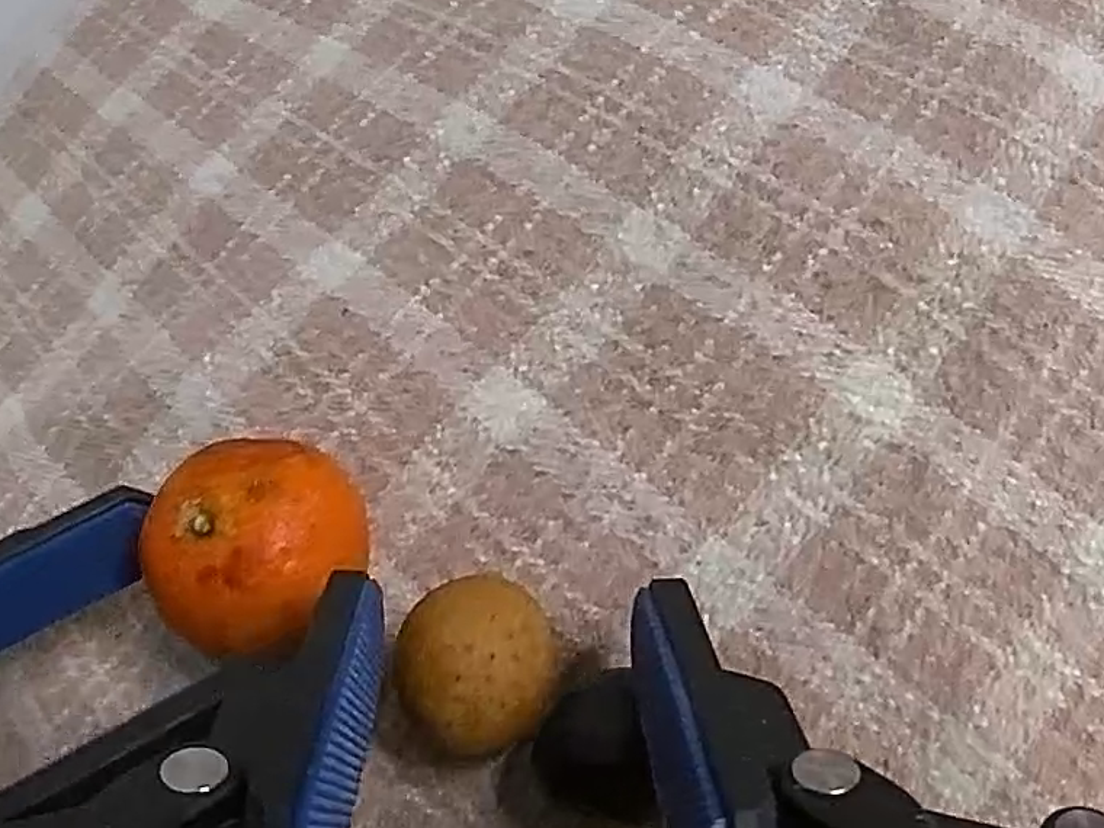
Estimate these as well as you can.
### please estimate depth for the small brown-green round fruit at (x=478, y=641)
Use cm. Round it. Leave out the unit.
12

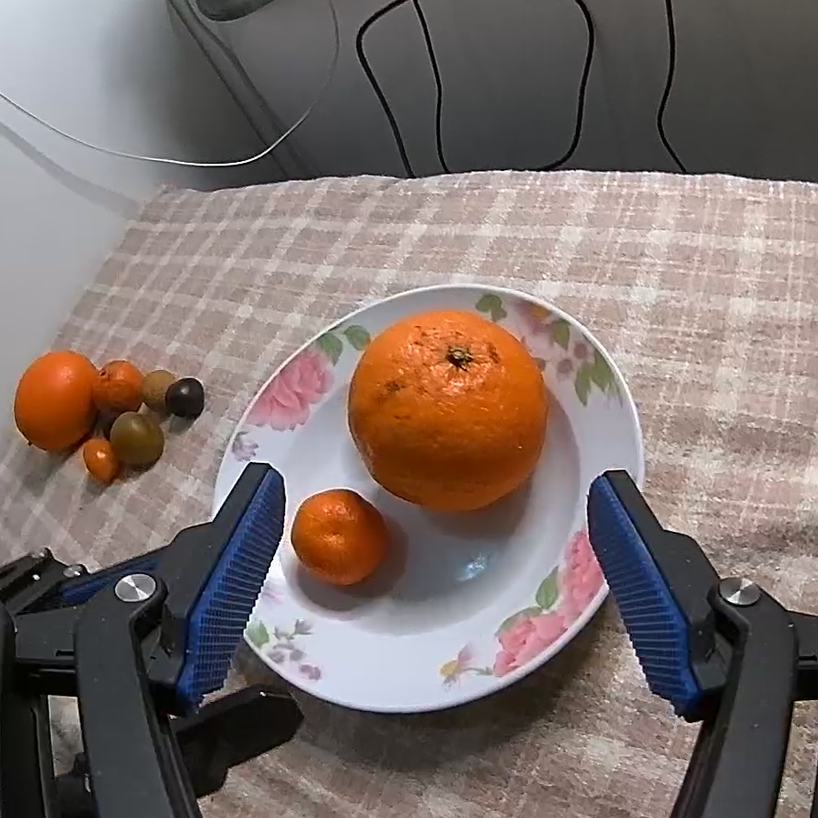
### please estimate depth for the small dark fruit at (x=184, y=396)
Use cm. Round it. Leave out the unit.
31

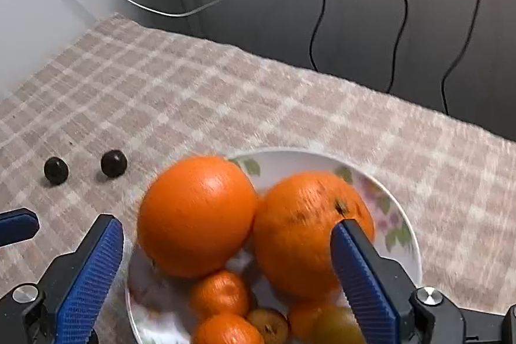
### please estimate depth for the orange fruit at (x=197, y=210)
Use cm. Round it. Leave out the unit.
18

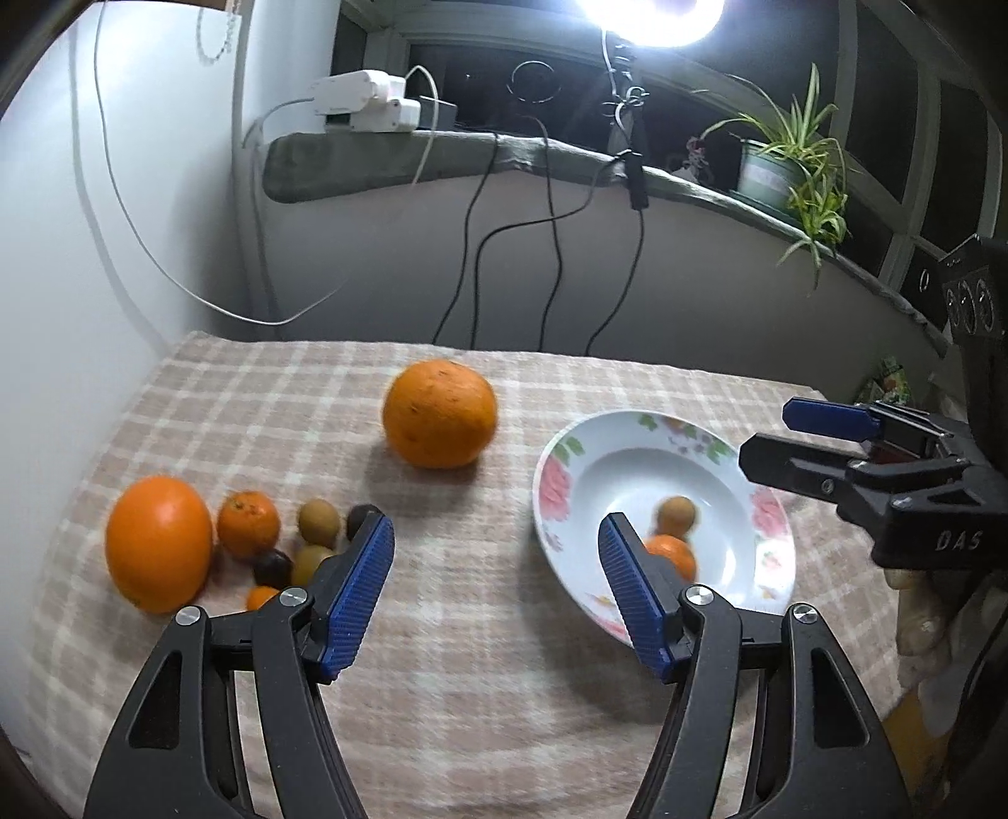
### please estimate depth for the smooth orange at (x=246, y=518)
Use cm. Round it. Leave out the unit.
16

